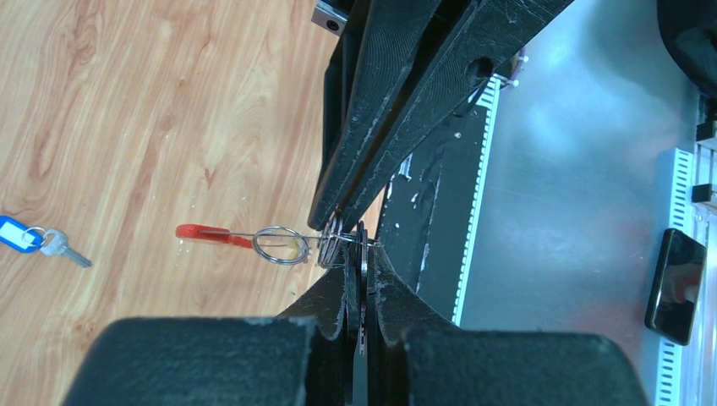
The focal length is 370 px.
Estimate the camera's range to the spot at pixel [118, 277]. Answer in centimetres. About 37.4 centimetres
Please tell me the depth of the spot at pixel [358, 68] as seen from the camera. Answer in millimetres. About 116 millimetres
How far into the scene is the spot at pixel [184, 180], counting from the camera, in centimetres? About 40.1 centimetres
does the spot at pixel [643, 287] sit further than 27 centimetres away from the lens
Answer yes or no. Yes
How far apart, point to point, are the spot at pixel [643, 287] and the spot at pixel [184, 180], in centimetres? About 65.8 centimetres
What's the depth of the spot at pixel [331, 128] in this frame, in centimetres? About 16.0 centimetres
